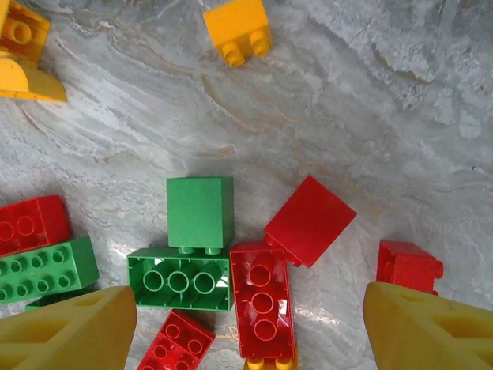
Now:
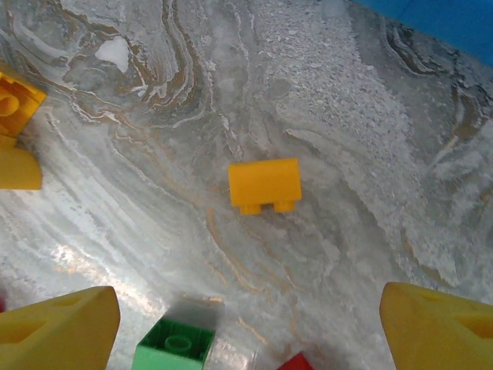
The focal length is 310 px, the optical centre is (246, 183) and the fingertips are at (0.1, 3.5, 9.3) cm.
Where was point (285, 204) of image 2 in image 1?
[262, 43]
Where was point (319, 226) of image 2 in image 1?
[299, 63]
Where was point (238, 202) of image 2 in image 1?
[217, 41]
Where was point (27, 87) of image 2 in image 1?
[33, 15]
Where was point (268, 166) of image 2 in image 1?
[235, 4]
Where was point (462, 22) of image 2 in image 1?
out of view
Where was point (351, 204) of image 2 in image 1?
[322, 36]
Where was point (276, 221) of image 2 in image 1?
[261, 69]
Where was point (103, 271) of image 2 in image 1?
[132, 153]
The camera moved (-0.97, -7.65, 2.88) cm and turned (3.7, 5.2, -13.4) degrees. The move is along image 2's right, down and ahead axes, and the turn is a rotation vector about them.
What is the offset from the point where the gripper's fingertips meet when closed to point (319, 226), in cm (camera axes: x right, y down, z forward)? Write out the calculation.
Match in image 1: (299, 63)
Lens distortion: small
Without the rotation = (299, 63) rotated by (-3.7, -5.2, 13.4) degrees = (293, 99)
Disparity in y = 99 - 226 = -127 px
Pixels from centre = 99 - 183 = -84 px
Depth = (focal length * move down - pixels from centre * move ahead) / disparity = (310 * (-7.65) - (-84) * 2.88) / (-127) = (-2371.5 - (-241.92)) / (-127) = -2129.58 / (-127) = 16.8 cm
Right of the camera = (x - centre x) * depth / focal length = (319 - 246) * 16.8 / 310 = 4.0 cm
Down from the camera = (y - centre y) * depth / focal length = (226 - 183) * 16.8 / 310 = 2.3 cm
Offset = (right, down, depth) - fingertips = (4.0, 2.3, 16.8) - (0.1, 3.5, 9.3) = (3.9, -1.2, 7.5) cm
Would closing now pinch that exact spot? no
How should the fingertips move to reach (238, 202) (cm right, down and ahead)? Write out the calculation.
Match in image 1: (217, 41)
Lens distortion: small
Without the rotation = (217, 41) rotated by (-3.7, -5.2, 13.4) degrees = (221, 57)
Disparity in y = 57 - 202 = -145 px
Pixels from centre = 57 - 183 = -126 px
Depth = (focal length * move down - pixels from centre * move ahead) / disparity = (310 * (-7.65) - (-126) * 2.88) / (-145) = (-2371.5 - (-362.88)) / (-145) = -2008.62 / (-145) = 13.9 cm
Right of the camera = (x - centre x) * depth / focal length = (238 - 246) * 13.9 / 310 = -0.4 cm
Down from the camera = (y - centre y) * depth / focal length = (202 - 183) * 13.9 / 310 = 0.9 cm
Offset = (right, down, depth) - fingertips = (-0.4, 0.9, 13.9) - (0.1, 3.5, 9.3) = (-0.5, -2.6, 4.6) cm
Would closing now pinch that exact spot? no
